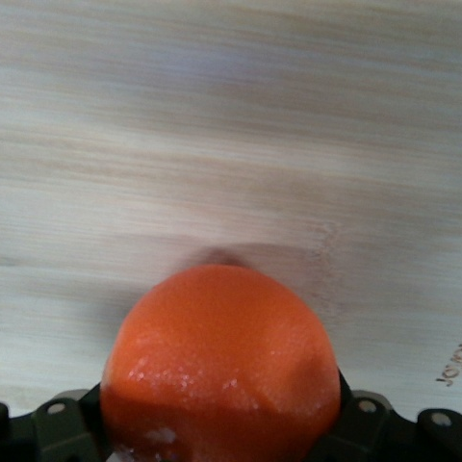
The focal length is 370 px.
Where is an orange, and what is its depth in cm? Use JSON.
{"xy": [220, 370], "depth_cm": 10.4}
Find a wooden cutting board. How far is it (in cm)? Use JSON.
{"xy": [360, 151], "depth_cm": 11.9}
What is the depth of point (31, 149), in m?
0.120
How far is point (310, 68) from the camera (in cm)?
10.7
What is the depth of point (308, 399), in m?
0.107
